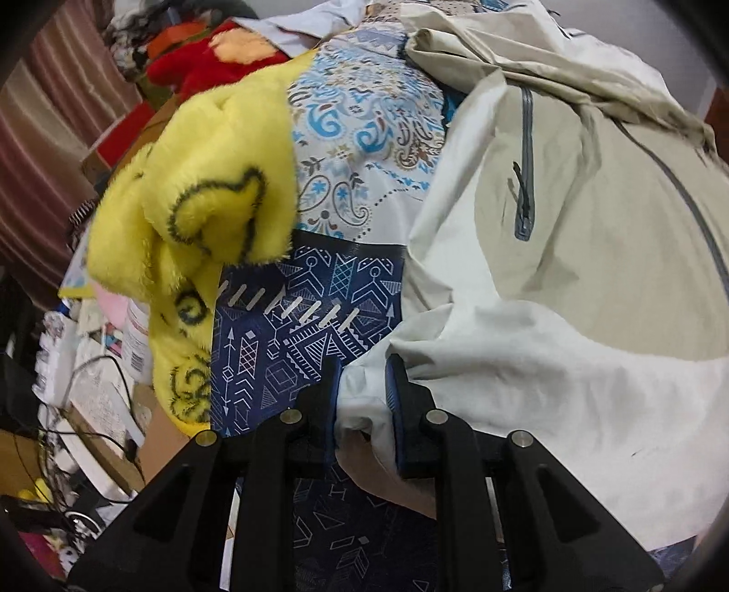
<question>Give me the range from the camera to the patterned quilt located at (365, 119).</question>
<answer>approximately 14.6 centimetres</answer>
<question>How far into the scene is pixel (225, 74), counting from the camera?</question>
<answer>approximately 26.9 centimetres</answer>
